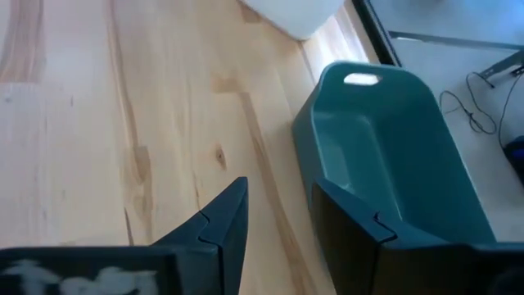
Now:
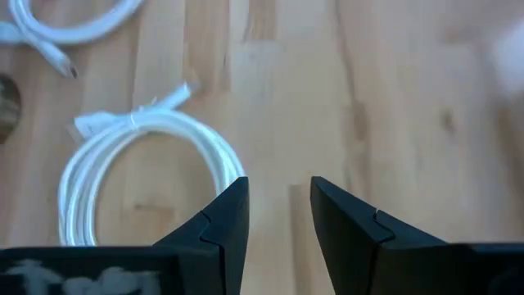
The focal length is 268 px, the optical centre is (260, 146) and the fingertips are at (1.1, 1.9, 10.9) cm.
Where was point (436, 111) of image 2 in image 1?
[210, 147]
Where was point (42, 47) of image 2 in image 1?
out of view
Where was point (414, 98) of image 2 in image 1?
[191, 138]
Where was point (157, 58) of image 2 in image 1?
out of view
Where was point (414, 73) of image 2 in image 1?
[191, 115]
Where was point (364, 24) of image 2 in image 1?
[146, 71]
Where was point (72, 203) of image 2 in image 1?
out of view
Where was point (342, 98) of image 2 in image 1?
[122, 142]
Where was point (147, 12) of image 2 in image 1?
out of view
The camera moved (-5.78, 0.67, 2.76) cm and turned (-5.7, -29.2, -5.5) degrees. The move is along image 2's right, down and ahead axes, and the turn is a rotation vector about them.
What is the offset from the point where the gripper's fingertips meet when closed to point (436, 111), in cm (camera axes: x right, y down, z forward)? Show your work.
Same point in image 1: (210, 147)
Lens distortion: small
Without the rotation = (210, 147) rotated by (5.7, 29.2, 5.5) degrees = (352, 121)
Shift in x = 352 - 436 = -84 px
Pixels from centre = 352 - 260 = 92 px
Depth = (focal length × move right - pixels from centre × move ahead) / shift = (268 × (-5.78) - 92 × 2.76) / (-84) = (-1549.04 - 253.92) / (-84) = -1802.96 / (-84) = 21.5 cm
Right of the camera ≈ 14.3 cm
Down from the camera ≈ -2.9 cm
Offset = (right, down, depth) - fingertips = (14.3, -2.9, 21.5) - (1.1, 1.9, 10.9) = (13.2, -4.8, 10.6) cm
Would closing now pinch that exact spot? no
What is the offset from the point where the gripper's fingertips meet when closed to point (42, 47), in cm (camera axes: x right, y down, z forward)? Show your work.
Same point in image 1: out of view, so can't triangulate
Depth by eye ≈ 23.0 cm
Right of the camera ≈ -19.0 cm
Down from the camera ≈ -8.6 cm
Offset = (right, down, depth) - fingertips = (-19.0, -8.6, 23.0) - (1.1, 1.9, 10.9) = (-20.1, -10.5, 12.1) cm
Would closing now pinch that exact spot? no
